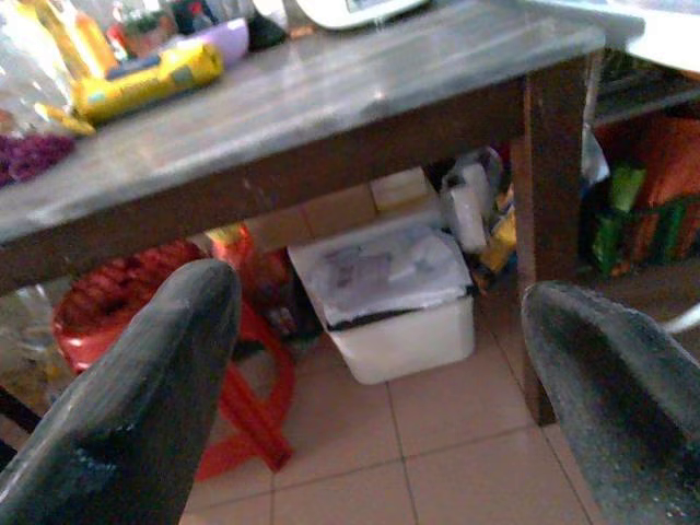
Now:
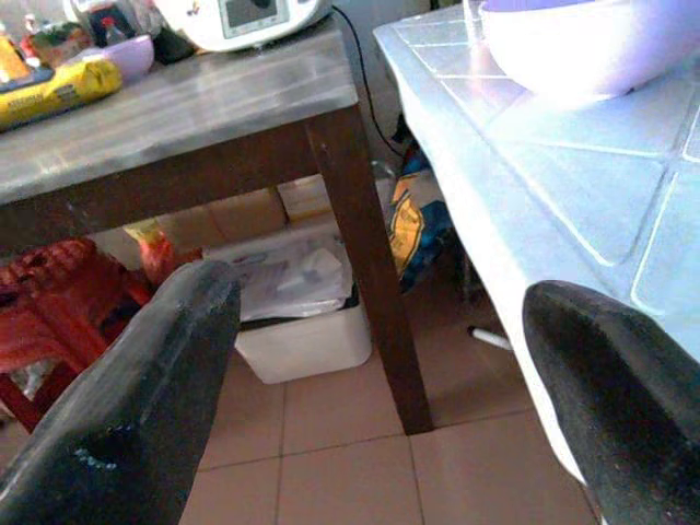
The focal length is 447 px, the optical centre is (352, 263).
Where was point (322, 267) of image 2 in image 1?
[433, 255]
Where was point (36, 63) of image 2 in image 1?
[122, 54]
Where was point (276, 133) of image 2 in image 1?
[497, 87]
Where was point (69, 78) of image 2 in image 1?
[183, 59]
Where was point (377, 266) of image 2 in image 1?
[558, 238]
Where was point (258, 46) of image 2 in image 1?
[381, 21]
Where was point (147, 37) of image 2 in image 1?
[241, 21]
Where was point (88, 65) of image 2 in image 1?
[201, 45]
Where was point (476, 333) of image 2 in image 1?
hidden
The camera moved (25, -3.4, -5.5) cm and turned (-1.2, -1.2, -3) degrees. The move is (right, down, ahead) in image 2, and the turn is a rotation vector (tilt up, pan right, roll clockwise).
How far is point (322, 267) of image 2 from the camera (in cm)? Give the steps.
Match in image 1: (433, 255)
Lens distortion: small
With the camera's turn undone = (433, 255) rotated by (1.2, 1.2, 3) degrees = (443, 250)
Shift in x = 443 - 322 = 121 px
Pixels from centre = 443 - 352 = 91 px
Depth = (focal length * move right - pixels from centre * move ahead) / shift = (447 * 25 - 91 * (-5.5)) / 121 = (11175 - (-500.5)) / 121 = 11675.5 / 121 = 96.5 cm
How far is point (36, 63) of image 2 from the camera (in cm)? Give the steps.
Match in image 1: (122, 54)
Lens distortion: small
With the camera's turn undone = (122, 54) rotated by (1.2, 1.2, 3) degrees = (143, 33)
Shift in x = 143 - 36 = 107 px
Pixels from centre = 143 - 352 = -209 px
Depth = (focal length * move right - pixels from centre * move ahead) / shift = (447 * 25 - (-209) * (-5.5)) / 107 = (11175 - 1149.5) / 107 = 10025.5 / 107 = 93.7 cm
